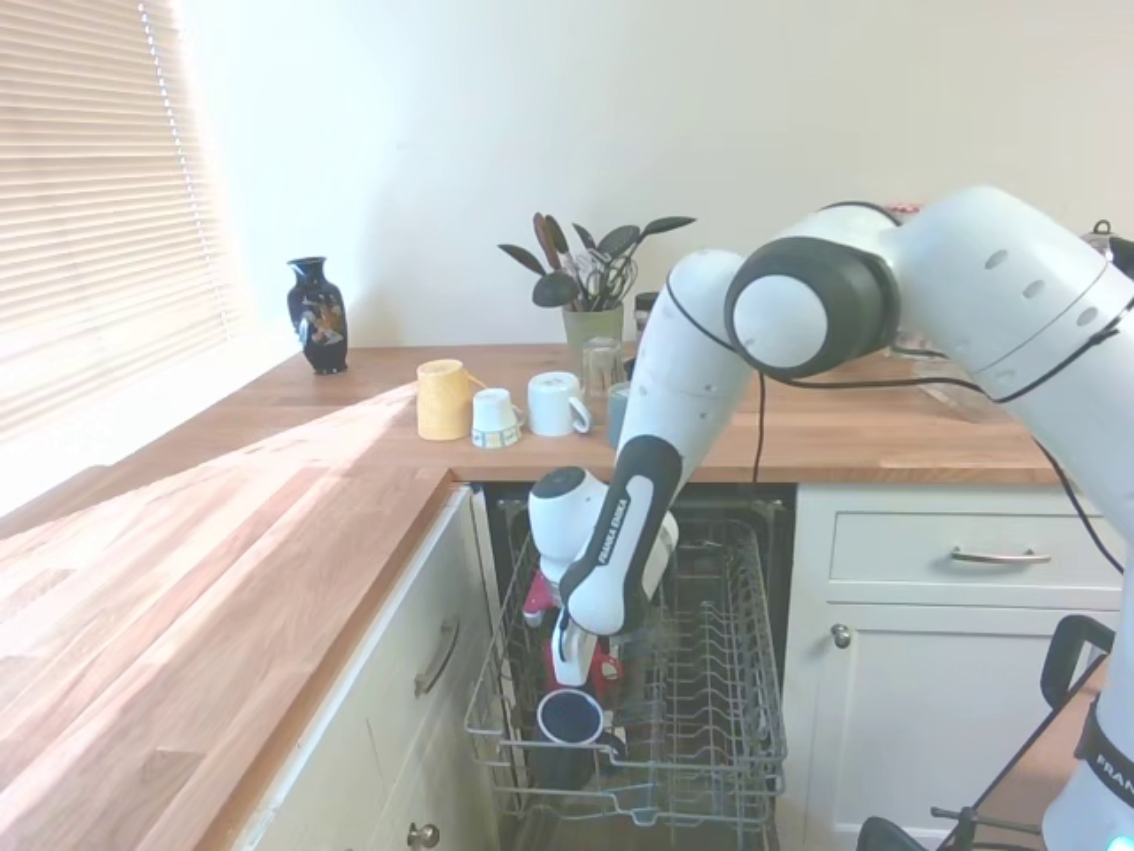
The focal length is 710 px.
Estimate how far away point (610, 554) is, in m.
0.722
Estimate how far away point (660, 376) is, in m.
0.665
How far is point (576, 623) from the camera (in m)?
0.879
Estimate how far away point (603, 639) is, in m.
1.030
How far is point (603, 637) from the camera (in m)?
1.028
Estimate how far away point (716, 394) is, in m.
0.659
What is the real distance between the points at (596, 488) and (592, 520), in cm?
3.9
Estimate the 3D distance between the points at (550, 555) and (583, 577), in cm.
11.2
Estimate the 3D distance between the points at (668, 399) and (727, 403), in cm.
5.7
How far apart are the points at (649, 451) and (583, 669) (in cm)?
36.0
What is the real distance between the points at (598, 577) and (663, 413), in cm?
19.1
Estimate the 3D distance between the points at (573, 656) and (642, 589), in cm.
18.3
